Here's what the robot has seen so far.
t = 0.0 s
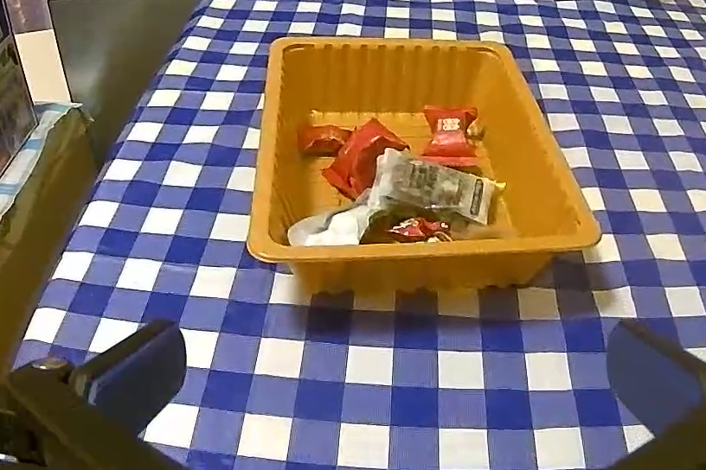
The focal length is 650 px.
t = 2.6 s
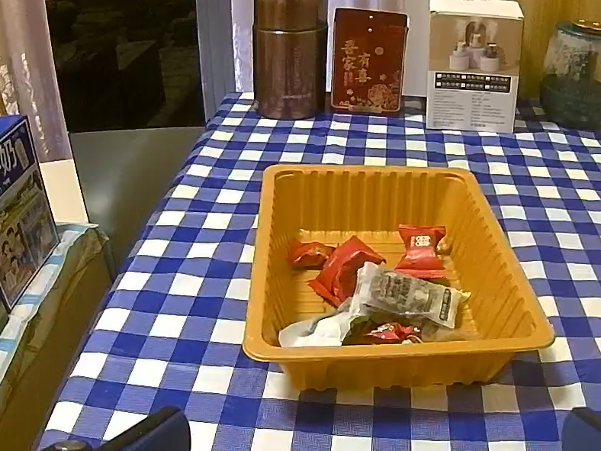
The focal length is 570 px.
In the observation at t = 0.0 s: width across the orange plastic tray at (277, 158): 214 mm
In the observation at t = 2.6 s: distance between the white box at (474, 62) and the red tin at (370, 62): 155 mm
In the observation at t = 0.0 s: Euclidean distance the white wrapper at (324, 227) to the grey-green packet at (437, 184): 91 mm
